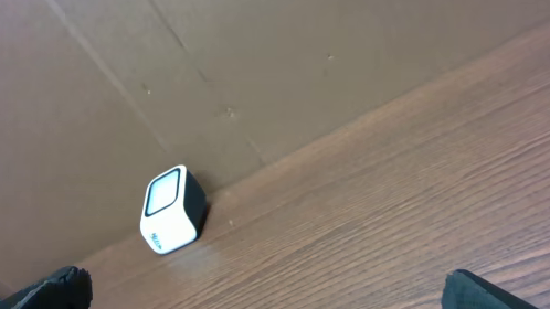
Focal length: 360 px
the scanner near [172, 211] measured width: 12 centimetres
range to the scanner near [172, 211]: 56 centimetres
